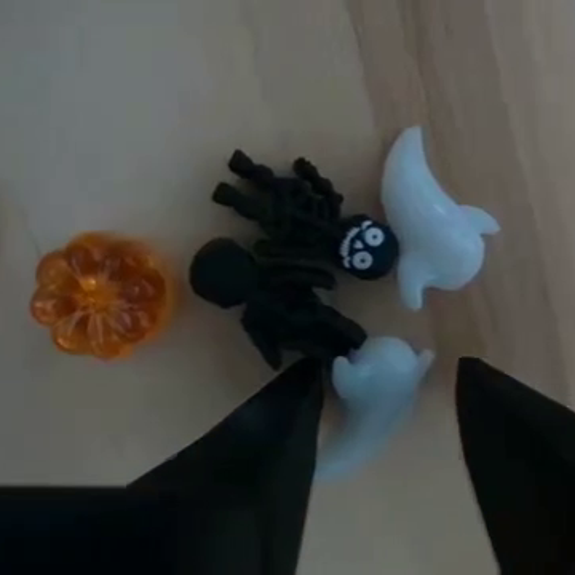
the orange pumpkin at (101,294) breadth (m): 0.022
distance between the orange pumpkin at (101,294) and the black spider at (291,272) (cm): 3.3
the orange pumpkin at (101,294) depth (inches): 3.5
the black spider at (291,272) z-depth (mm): 96
